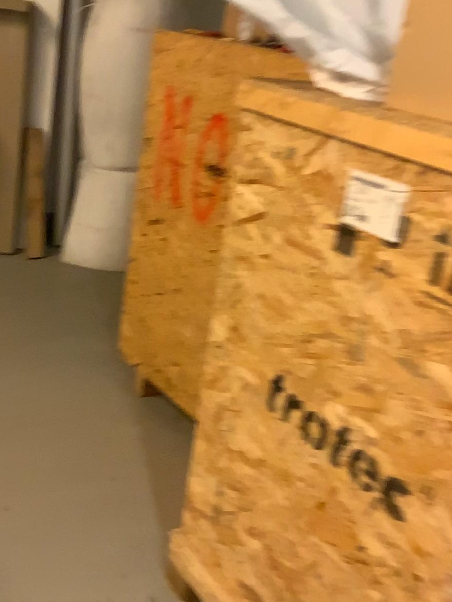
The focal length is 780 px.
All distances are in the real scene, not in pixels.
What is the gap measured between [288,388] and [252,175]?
1.53 feet

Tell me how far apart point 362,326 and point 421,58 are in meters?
0.49

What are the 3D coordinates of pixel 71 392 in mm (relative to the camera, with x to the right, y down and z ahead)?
(-613, 364, 3116)

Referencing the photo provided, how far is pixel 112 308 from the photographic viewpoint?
13.0ft

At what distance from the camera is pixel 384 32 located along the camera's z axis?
1592 millimetres

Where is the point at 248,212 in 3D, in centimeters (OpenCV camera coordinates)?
(5, -20, 174)

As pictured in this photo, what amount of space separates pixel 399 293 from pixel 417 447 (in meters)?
0.27

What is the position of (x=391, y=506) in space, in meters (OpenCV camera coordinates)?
(0.29, 0.36, 1.45)

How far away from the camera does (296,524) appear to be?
169 cm

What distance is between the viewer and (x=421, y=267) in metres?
1.34

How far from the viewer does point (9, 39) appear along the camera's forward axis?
13.6 ft

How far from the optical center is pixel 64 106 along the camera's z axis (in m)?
4.52

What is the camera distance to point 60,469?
262cm

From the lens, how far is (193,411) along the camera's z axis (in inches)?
111

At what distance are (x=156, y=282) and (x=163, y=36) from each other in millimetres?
897

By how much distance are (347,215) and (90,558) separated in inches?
52.0

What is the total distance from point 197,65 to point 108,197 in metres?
1.84

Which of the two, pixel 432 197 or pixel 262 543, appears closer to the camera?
pixel 432 197

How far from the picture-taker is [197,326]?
9.00ft
